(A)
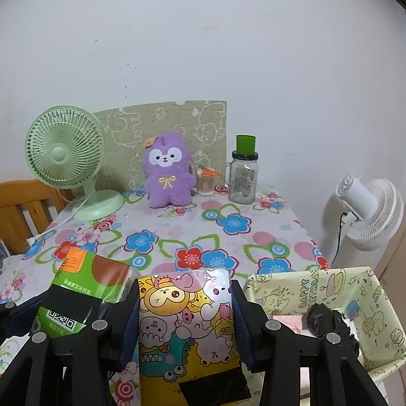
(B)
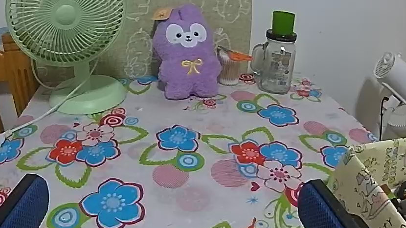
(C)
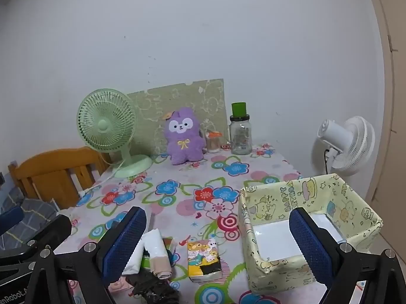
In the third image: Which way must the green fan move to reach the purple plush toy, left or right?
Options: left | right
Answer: right
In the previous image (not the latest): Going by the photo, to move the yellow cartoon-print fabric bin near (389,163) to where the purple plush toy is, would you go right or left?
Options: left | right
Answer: left
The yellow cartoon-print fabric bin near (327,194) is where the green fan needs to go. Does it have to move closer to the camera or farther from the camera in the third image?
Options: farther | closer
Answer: closer
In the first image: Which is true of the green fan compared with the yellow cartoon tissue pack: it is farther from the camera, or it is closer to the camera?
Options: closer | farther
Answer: farther
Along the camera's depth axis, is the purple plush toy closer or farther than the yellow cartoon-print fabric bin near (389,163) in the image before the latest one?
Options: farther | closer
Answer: farther
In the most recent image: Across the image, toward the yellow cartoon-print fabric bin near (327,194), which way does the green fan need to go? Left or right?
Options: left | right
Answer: right
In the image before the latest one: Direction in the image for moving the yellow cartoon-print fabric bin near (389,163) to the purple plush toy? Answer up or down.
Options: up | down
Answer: up
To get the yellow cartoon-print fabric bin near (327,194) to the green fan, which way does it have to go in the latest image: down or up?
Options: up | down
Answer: up
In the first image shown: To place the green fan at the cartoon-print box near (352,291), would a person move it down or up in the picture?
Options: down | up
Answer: down
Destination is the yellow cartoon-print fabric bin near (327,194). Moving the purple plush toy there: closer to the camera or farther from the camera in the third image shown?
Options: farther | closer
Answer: closer
